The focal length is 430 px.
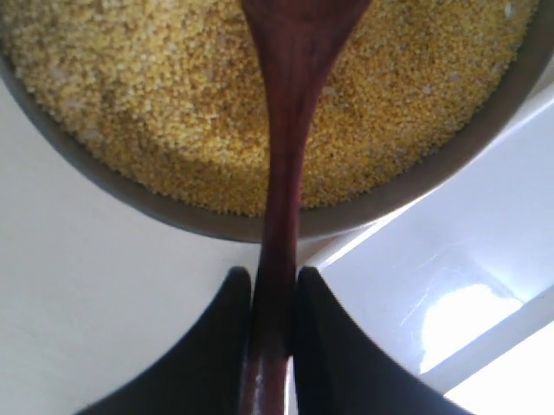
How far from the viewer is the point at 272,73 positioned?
0.340 ft

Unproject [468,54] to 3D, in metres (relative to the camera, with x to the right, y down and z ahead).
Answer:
(0.058, -0.040, 0.130)

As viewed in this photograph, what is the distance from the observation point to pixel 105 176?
11.2cm

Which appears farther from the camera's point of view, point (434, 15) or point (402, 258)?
point (402, 258)

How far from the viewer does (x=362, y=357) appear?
0.251ft

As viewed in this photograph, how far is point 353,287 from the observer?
25.8 centimetres

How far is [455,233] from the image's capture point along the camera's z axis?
0.259 m

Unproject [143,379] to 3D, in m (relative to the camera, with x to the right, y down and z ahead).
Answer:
(-0.021, 0.030, 0.068)

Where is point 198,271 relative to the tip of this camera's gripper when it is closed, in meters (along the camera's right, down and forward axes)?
(-0.039, 0.011, 0.101)

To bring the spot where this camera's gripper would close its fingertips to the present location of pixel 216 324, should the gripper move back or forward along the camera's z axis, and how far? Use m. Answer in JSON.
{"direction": "back", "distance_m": 0.033}

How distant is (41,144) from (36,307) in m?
0.085

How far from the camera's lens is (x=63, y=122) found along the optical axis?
106 millimetres

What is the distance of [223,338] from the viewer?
0.269ft

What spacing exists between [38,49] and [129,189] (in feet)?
0.132

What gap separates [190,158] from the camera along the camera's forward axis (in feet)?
0.403

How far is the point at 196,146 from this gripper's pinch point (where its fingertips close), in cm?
4.9

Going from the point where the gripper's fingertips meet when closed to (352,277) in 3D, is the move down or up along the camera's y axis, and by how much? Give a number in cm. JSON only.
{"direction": "down", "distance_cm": 2.1}

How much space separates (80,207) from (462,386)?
1.083 ft

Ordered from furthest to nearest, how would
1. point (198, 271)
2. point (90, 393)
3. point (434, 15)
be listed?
point (90, 393) → point (198, 271) → point (434, 15)

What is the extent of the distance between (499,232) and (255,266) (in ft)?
0.512

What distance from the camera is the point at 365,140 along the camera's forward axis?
0.136m

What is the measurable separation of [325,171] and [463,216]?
0.499ft

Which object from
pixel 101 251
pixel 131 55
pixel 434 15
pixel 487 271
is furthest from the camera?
pixel 487 271

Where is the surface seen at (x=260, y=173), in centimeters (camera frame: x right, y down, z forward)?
(-0.5, -0.5, 13.0)

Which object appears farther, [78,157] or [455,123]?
[455,123]

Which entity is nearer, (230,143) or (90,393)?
(230,143)

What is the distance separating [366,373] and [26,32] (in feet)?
0.319
